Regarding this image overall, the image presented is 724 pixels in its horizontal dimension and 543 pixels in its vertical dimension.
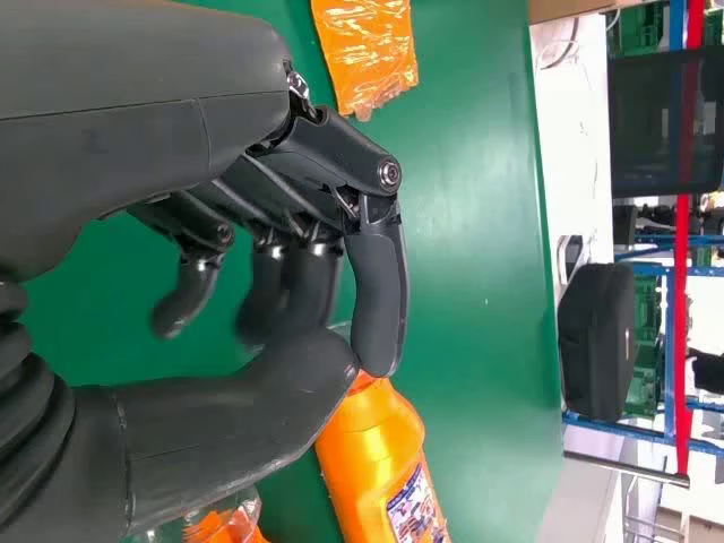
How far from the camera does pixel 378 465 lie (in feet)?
1.059

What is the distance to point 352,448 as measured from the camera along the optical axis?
320mm

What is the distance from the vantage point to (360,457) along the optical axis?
1.051 ft

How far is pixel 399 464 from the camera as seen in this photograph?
0.332 meters
